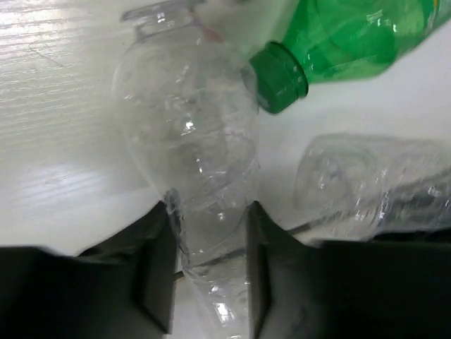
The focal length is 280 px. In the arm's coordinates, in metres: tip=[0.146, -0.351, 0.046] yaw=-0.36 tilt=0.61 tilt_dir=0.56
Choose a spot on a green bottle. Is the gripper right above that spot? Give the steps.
Green bottle: at (335, 39)
Spot straight below the gripper: (195, 178)
Error right in the picture ≈ 0.054 m
Error up in the picture ≈ 0.080 m
Picture right, in the arm's axes = (cos(yaw), sin(yaw)) = (cos(-0.36), sin(-0.36)) = (0.936, -0.352)
Picture up, in the arm's axes = (-sin(yaw), cos(yaw)) = (0.352, 0.936)
Move = error right · picture right + error up · picture up = 0.054 · (0.936, -0.352) + 0.080 · (0.352, 0.936) = (0.079, 0.056) m
Target = tip + move = (0.146, -0.351) + (0.079, 0.056) = (0.225, -0.295) m
Distance to move = √(0.079² + 0.056²) = 0.097 m
Lined up (within 0.02 m)? 0.097 ≥ 0.02, so no
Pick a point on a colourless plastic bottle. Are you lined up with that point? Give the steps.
Colourless plastic bottle: at (187, 107)
Spot straight below the gripper: (195, 178)
Error right in the picture ≈ -0.007 m
Error up in the picture ≈ 0.048 m
Picture right, in the arm's axes = (cos(yaw), sin(yaw)) = (cos(-0.36), sin(-0.36)) = (0.936, -0.352)
Picture up, in the arm's axes = (-sin(yaw), cos(yaw)) = (0.352, 0.936)
Move = error right · picture right + error up · picture up = -0.007 · (0.936, -0.352) + 0.048 · (0.352, 0.936) = (0.010, 0.047) m
Target = tip + move = (0.146, -0.351) + (0.010, 0.047) = (0.156, -0.304) m
Distance to move = √(0.010² + 0.047²) = 0.048 m
Lined up (within 0.02 m)? 0.048 ≥ 0.02, so no
